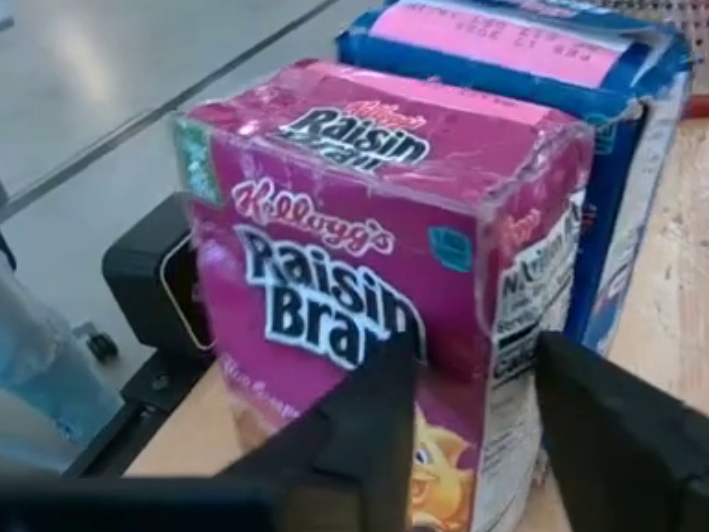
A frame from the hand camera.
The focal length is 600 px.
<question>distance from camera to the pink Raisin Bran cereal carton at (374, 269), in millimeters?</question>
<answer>roughly 90 mm</answer>
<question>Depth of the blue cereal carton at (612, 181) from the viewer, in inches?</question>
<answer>roughly 3.6 in</answer>
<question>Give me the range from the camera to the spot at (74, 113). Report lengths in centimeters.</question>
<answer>roughly 241.3 cm</answer>
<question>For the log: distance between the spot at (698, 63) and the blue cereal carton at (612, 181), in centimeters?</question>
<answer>roughly 29.5 cm</answer>
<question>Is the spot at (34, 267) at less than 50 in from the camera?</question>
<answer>no</answer>
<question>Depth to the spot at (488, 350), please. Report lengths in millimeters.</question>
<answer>roughly 88 mm</answer>
